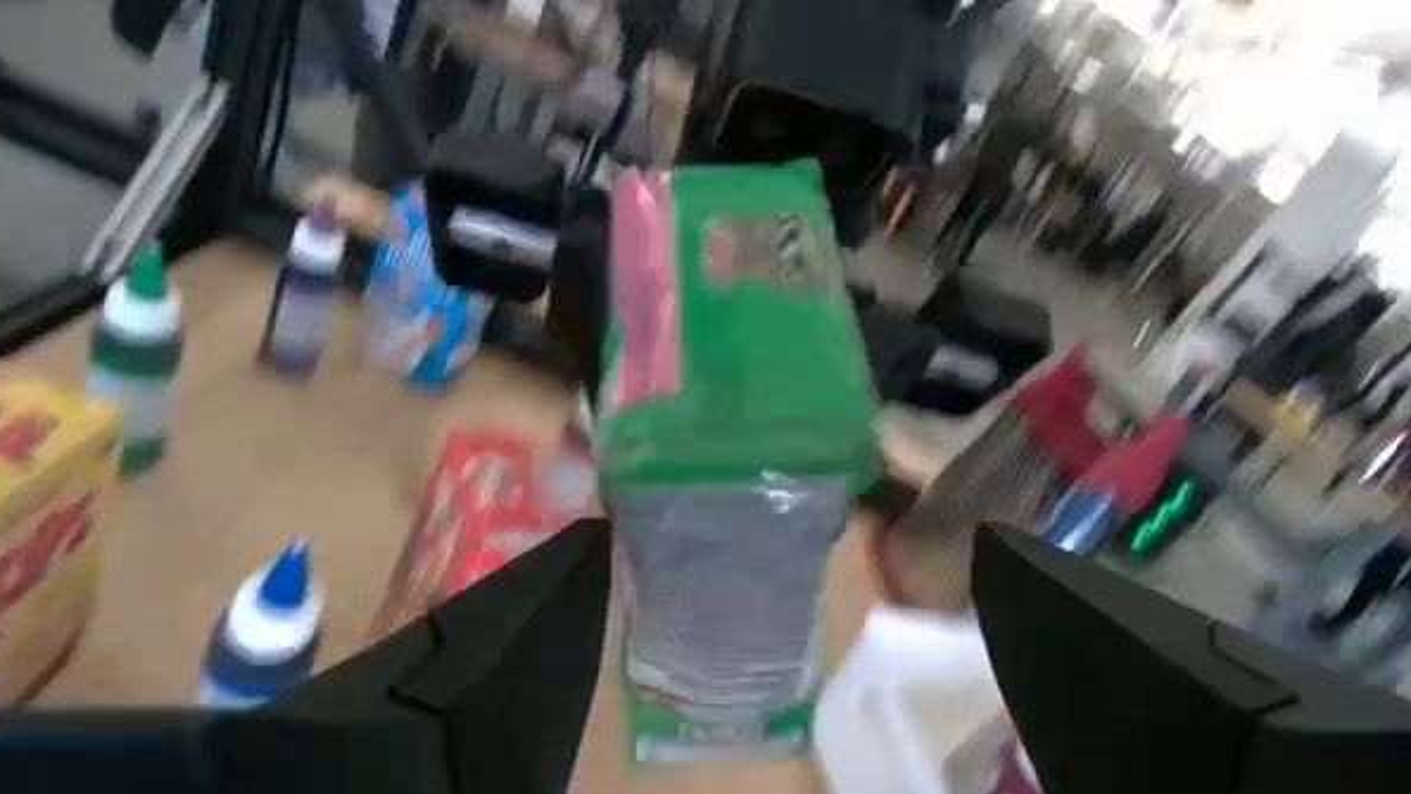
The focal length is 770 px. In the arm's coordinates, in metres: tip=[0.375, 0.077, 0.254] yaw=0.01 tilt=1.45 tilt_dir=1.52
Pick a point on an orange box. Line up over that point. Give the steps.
Orange box: at (43, 431)
Where the gripper would land: (802, 553)
Gap right in the picture ~ -0.179 m
Gap up in the picture ~ 0.119 m
Picture right, in the arm's axes = (cos(yaw), sin(yaw)) = (cos(0.01), sin(0.01)) = (1.000, 0.010)
Picture up, in the arm's axes = (-sin(yaw), cos(yaw)) = (-0.010, 1.000)
Move = gap right * picture right + gap up * picture up = -0.179 * (1.000, 0.010) + 0.119 * (-0.010, 1.000) = (-0.180, 0.117) m
Target = tip + move = (0.375, 0.077) + (-0.180, 0.117) = (0.195, 0.194) m
Length of the move = sqrt((-0.180)**2 + 0.117**2) = 0.215 m
Lined up before the move (within 0.02 m)? 0.215 >= 0.02, so no
